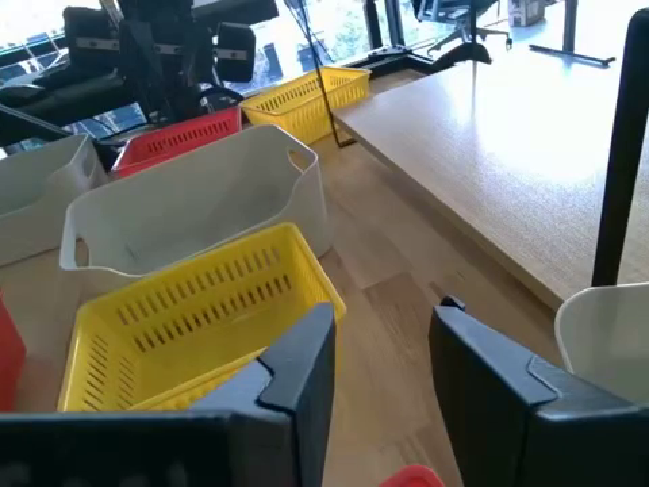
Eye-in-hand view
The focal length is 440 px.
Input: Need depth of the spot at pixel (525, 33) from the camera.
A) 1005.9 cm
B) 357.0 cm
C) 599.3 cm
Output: B
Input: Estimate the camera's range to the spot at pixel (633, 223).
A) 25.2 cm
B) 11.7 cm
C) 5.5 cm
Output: A
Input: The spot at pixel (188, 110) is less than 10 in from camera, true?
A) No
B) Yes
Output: A
